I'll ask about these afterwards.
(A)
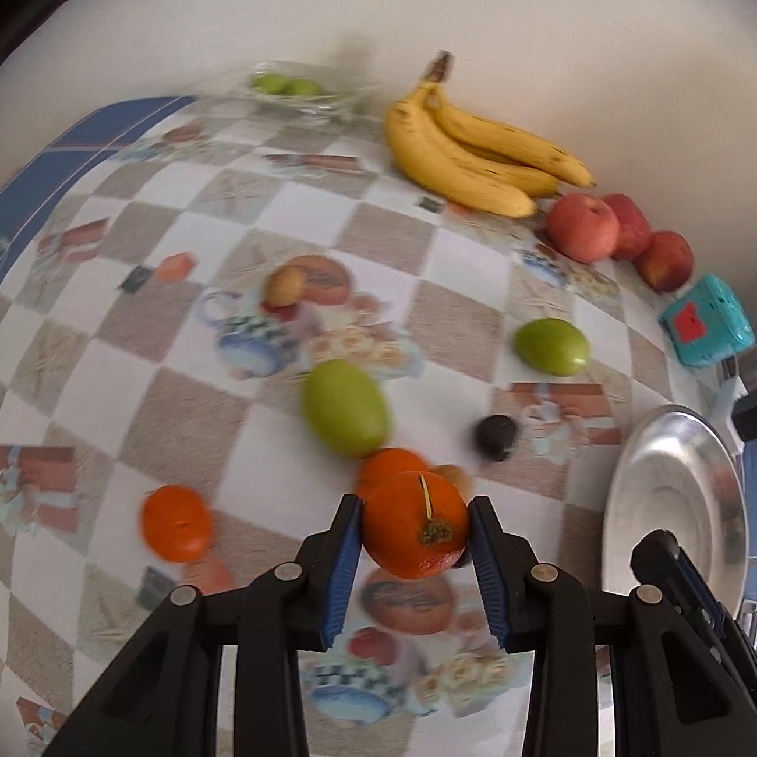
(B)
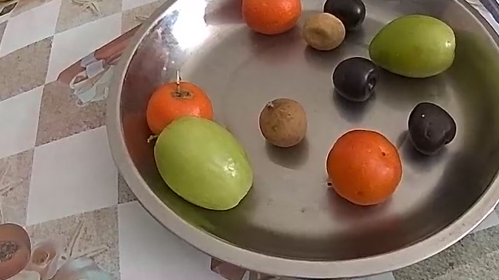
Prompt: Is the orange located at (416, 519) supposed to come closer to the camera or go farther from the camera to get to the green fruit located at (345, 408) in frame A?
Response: farther

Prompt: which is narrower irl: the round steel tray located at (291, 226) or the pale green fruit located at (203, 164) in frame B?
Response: the pale green fruit

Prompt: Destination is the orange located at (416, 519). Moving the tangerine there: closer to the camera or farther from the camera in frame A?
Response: closer

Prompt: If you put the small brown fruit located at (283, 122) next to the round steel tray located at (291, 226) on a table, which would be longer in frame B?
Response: the round steel tray

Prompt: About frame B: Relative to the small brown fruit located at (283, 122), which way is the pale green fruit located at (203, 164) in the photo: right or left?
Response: left

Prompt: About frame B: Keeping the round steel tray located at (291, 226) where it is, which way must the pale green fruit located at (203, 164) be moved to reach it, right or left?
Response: right

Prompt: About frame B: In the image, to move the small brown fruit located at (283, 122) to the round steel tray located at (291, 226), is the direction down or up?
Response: down

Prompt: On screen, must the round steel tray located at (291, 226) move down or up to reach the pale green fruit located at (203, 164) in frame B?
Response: up

